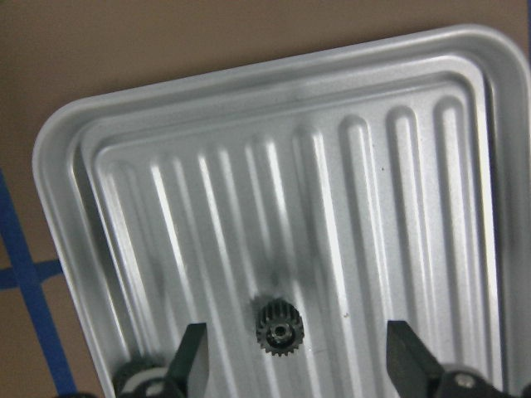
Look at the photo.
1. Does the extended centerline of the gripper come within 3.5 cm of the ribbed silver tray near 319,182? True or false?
false
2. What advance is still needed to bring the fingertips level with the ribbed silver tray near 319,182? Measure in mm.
15 mm
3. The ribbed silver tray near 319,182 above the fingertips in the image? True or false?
true
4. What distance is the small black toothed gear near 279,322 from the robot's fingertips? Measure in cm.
1.2 cm
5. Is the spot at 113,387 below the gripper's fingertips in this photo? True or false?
true
